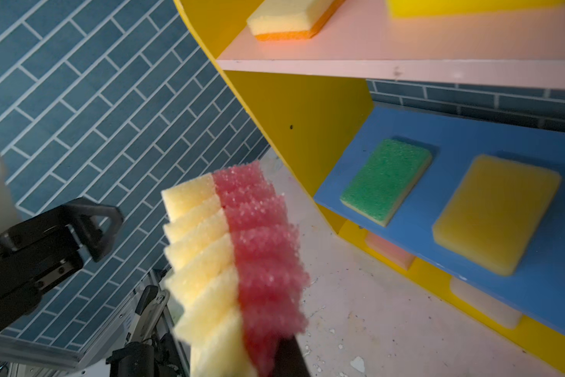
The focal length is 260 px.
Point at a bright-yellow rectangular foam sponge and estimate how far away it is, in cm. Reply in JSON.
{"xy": [489, 219], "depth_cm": 27.0}
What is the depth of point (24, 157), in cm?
53.4
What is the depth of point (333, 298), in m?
0.468
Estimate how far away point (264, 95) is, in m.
0.328
